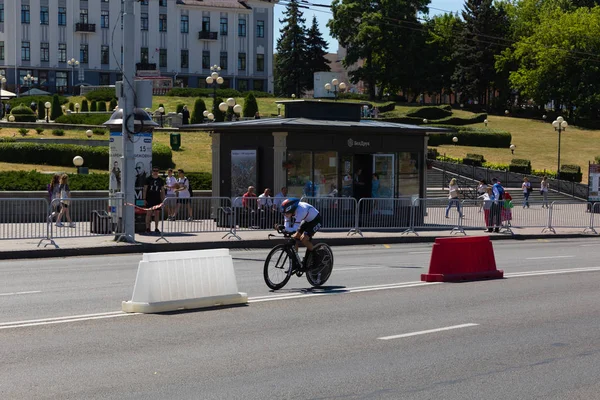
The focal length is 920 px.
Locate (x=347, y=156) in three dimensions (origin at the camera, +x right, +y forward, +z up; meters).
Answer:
(1.64, 31.88, 1.50)

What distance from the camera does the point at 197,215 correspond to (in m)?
27.1

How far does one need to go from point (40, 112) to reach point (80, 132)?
60.6ft

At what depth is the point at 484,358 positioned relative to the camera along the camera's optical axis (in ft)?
33.1

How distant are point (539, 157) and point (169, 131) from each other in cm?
3155

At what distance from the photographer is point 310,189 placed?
3064 cm

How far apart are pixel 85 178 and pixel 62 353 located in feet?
83.8

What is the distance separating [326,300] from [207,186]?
24.6 meters

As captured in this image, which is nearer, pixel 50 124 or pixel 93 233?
pixel 93 233

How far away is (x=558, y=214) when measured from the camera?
3553 centimetres

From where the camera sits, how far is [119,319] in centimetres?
1227

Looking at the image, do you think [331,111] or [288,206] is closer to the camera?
[288,206]

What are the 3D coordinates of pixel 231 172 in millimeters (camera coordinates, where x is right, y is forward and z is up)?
(-2296, 30938, 922)

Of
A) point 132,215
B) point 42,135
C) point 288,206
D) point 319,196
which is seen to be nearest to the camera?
point 288,206

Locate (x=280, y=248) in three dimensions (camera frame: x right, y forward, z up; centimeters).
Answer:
(-32, 1534, -81)

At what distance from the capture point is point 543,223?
35.1 metres

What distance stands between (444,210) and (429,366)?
78.5 ft

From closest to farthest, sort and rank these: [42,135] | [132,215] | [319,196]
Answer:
[132,215]
[319,196]
[42,135]

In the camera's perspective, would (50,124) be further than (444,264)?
Yes

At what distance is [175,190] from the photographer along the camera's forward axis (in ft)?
101

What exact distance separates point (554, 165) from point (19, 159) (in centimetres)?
4274

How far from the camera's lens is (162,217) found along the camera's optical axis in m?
25.8

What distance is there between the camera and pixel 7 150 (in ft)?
137
